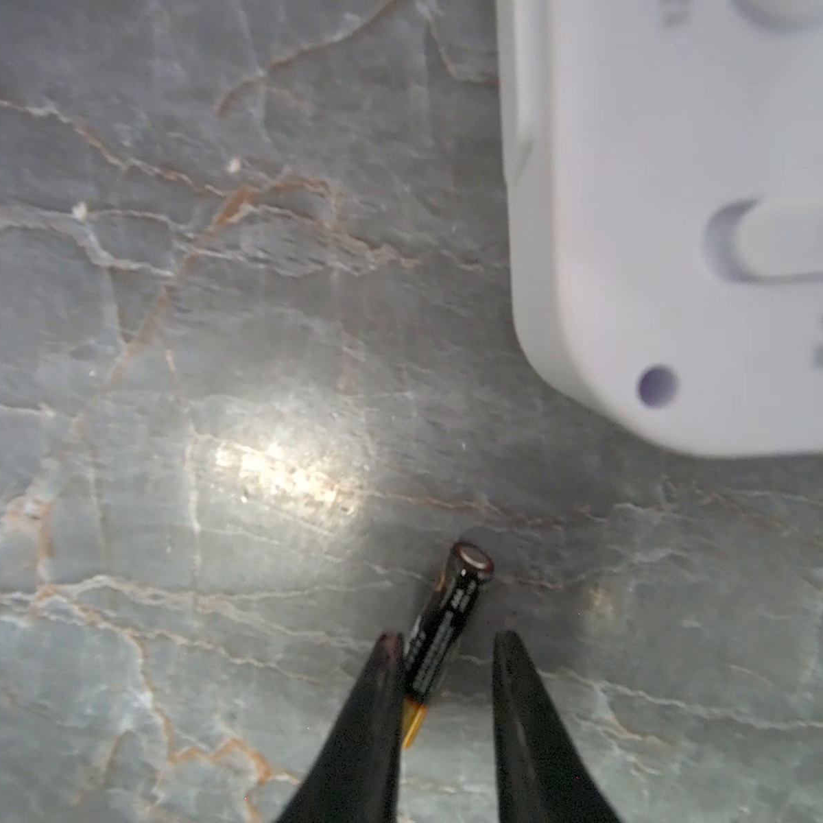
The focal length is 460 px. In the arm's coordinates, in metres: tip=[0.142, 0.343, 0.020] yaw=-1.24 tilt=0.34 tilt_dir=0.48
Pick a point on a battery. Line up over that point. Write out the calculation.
Battery: at (449, 618)
Where the gripper would land: (448, 641)
Error right in the image ≈ 0.001 m
Error up in the image ≈ 0.005 m
Image right, in the arm's axes = (cos(yaw), sin(yaw)) = (cos(-1.24), sin(-1.24)) = (0.325, -0.946)
Image up, in the arm's axes = (-sin(yaw), cos(yaw)) = (0.946, 0.325)
Move = error right × image right + error up × image up = 0.001 × (0.325, -0.946) + 0.005 × (0.946, 0.325) = (0.005, 0.001) m
New position = tip + move = (0.142, 0.343) + (0.005, 0.001) = (0.147, 0.344) m
Distance to move = √(0.005² + 0.001²) = 0.005 m
Already lined up (within 0.02 m)? 0.005 < 0.02, so yes
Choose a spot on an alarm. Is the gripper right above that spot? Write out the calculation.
Alarm: at (815, 214)
Where the gripper would land: (448, 641)
Error right in the image ≈ 0.039 m
Error up in the image ≈ 0.073 m
Image right, in the arm's axes = (cos(yaw), sin(yaw)) = (cos(-1.24), sin(-1.24)) = (0.325, -0.946)
Image up, in the arm's axes = (-sin(yaw), cos(yaw)) = (0.946, 0.325)
Move = error right × image right + error up × image up = 0.039 × (0.325, -0.946) + 0.073 × (0.946, 0.325) = (0.082, -0.013) m
New position = tip + move = (0.142, 0.343) + (0.082, -0.013) = (0.224, 0.330) m
Distance to move = √(0.082² + (-0.013)²) = 0.083 m
Lined up (within 0.02 m)? 0.083 ≥ 0.02, so no
